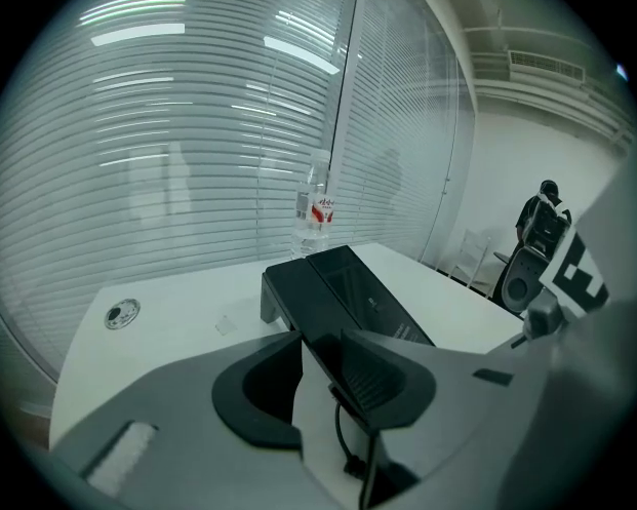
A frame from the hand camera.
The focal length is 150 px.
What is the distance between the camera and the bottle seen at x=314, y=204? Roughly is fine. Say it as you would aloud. two hundred thirty millimetres
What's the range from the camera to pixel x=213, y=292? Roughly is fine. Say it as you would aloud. two hundred twenty-four millimetres
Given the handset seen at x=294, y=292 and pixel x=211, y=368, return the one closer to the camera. pixel x=211, y=368
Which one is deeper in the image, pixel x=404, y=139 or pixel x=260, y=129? pixel x=404, y=139
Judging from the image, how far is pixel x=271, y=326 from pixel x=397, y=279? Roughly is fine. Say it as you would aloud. three hundred two millimetres
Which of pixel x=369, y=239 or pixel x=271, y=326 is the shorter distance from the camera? pixel x=271, y=326
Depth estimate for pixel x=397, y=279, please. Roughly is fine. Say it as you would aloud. three hundred forty-nine millimetres
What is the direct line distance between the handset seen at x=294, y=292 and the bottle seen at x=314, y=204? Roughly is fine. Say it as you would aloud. one hundred fifty-five millimetres
